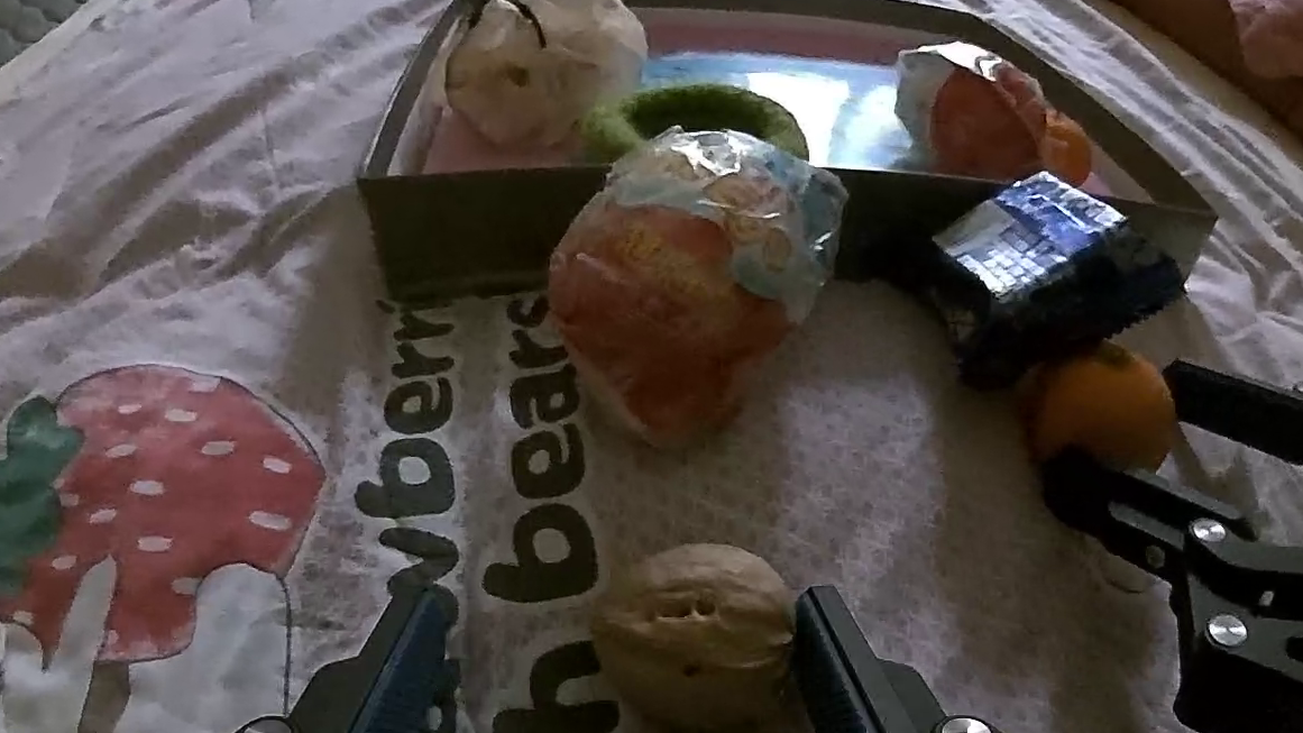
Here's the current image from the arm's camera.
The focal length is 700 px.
**Looking at a see-through print of this image from behind, is the walnut to the left or right of the strawberry at x=155, y=503?**
left

**Facing the same way as the lens, would the strawberry at x=155, y=503 be off to your right or left?**
left

**Picture a shutter sliding up over the image from the bottom. Which gets covered first: the strawberry at x=155, y=503 or the walnut?**
the walnut

